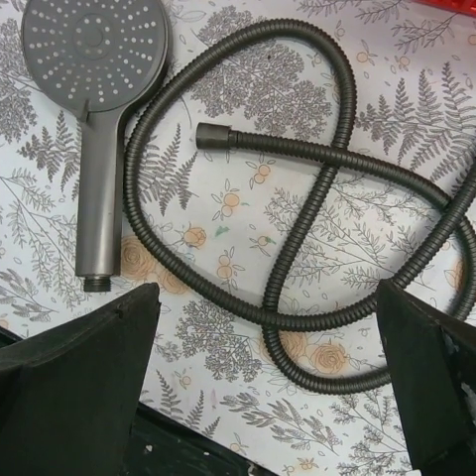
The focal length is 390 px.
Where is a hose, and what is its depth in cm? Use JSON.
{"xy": [209, 136], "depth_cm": 30.4}
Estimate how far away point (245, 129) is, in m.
0.322
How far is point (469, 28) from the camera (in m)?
0.305
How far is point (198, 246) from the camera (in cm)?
33.1
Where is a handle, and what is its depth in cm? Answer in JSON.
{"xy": [97, 263], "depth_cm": 28.5}
